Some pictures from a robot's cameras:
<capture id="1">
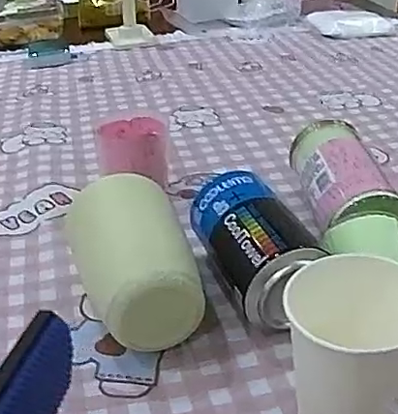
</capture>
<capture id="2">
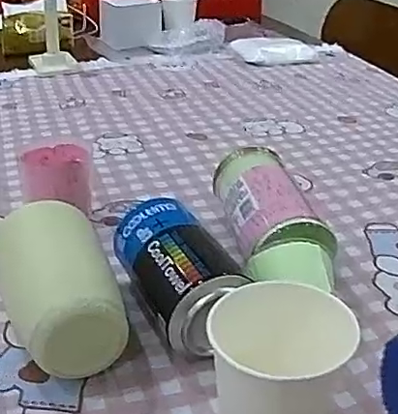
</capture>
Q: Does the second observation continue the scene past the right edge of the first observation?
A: Yes
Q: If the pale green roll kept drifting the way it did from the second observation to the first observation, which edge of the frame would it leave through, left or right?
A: Right
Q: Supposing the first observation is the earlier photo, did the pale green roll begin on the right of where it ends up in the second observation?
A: Yes
